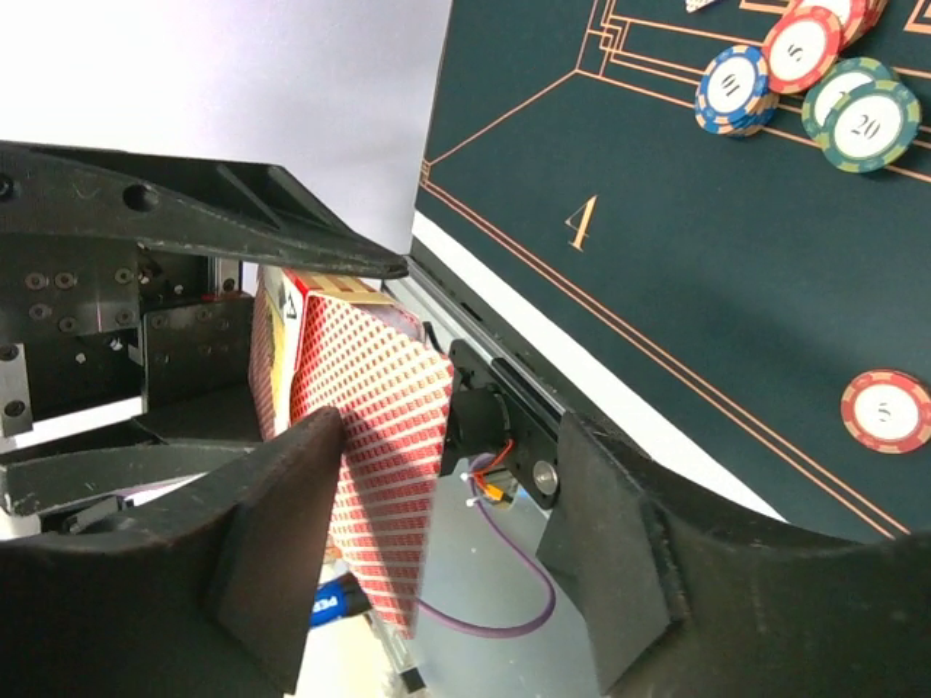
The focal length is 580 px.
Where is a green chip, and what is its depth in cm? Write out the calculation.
Location: (870, 127)
Endpoints: (841, 97), (899, 155)
Size in pixels = sqrt((899 - 841)^2 + (155 - 97)^2) = 82 px
Real size ≈ 3.8 cm
Distance from the camera = focal length * real size / size in pixels = 580 * 3.8 / 82 = 26.9 cm
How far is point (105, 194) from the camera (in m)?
0.160
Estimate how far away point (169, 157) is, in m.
0.188
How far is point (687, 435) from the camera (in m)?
0.384
